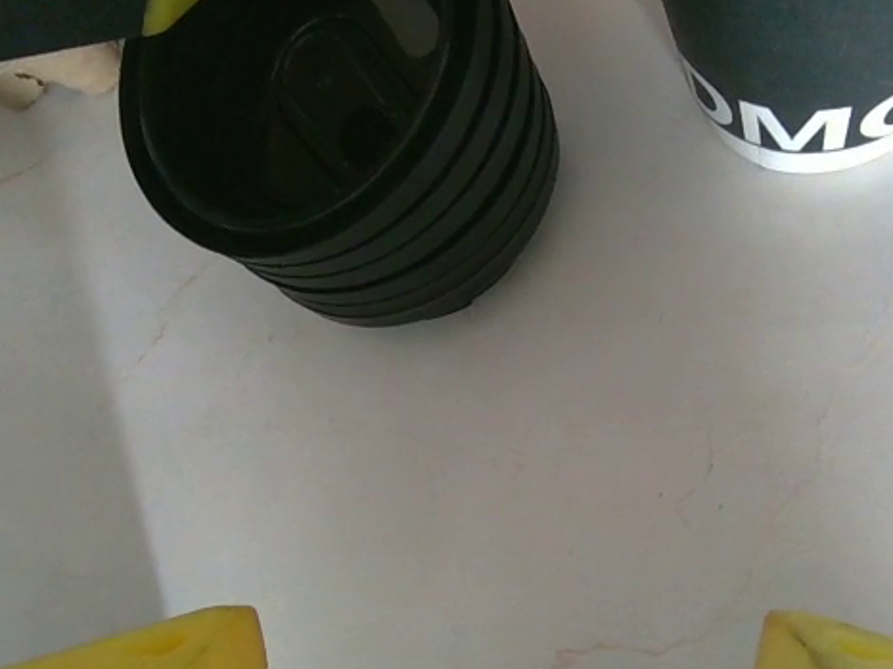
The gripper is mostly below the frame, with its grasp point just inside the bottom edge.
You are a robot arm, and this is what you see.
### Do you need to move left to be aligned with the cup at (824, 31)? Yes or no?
No

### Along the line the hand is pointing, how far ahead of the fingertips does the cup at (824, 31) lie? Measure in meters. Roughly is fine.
0.08 m forward.

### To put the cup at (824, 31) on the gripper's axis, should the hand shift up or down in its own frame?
Up.

